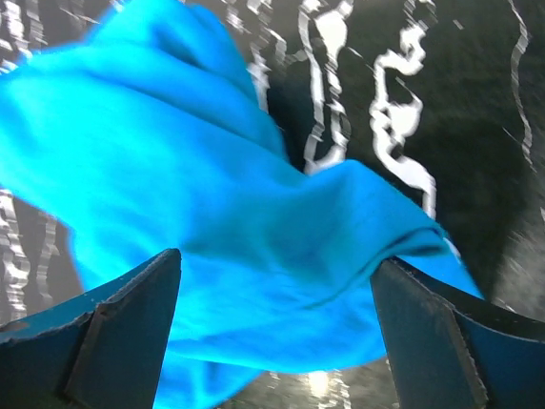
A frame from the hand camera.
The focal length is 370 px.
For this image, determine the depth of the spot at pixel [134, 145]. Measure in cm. 15.2 cm
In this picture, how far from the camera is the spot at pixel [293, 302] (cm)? 16.8 cm
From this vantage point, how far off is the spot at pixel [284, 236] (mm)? 158 mm
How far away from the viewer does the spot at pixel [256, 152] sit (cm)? 15.9 cm
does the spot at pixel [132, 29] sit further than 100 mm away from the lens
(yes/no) yes
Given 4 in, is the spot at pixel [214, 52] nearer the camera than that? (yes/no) no
